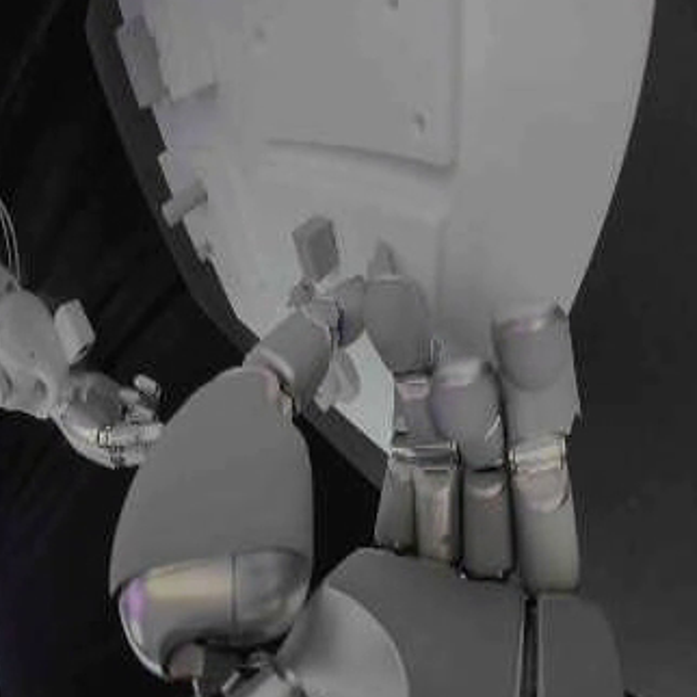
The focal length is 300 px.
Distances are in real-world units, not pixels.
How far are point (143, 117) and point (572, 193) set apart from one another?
439 mm

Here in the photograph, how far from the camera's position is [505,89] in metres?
0.066

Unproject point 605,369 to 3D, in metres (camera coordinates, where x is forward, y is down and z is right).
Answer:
(0.086, 0.004, 0.099)

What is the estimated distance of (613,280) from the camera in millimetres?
71

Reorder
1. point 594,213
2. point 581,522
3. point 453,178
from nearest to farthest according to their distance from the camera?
point 594,213, point 453,178, point 581,522

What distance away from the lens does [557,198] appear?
7.1 cm

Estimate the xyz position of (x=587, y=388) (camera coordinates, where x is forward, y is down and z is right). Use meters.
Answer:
(0.096, 0.011, 0.099)

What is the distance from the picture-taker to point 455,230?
104mm

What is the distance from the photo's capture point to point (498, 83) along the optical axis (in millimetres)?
66

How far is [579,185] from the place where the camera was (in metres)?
0.064

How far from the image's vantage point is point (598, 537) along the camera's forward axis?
12.4 cm

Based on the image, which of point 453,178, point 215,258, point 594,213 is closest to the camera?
point 594,213

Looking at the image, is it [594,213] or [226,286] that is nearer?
[594,213]

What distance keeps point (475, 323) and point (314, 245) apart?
0.078 meters

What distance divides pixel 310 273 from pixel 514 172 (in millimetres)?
98

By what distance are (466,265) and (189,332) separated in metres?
1.440

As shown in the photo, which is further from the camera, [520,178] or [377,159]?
[377,159]

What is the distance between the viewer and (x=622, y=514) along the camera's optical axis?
104mm

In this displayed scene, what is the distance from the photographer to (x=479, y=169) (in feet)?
0.280

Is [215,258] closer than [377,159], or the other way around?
[377,159]

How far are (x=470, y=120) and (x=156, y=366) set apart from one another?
1.457 meters

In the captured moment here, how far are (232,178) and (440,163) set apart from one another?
163 mm

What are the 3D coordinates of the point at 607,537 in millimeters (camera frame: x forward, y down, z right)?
(118, 89, 157)
